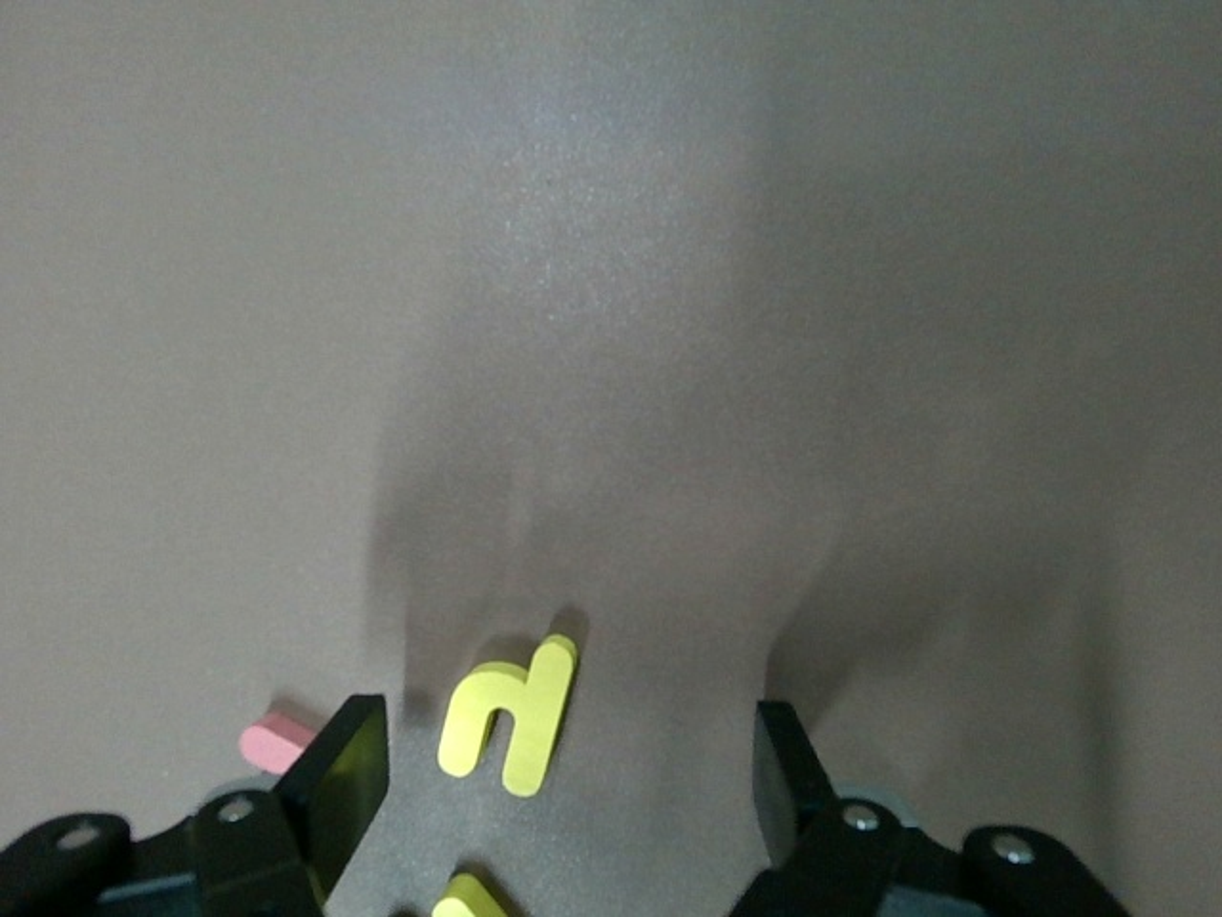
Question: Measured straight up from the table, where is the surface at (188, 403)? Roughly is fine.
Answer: Its height is 0 centimeters.

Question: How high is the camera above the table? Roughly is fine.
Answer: The camera is at 15 centimeters.

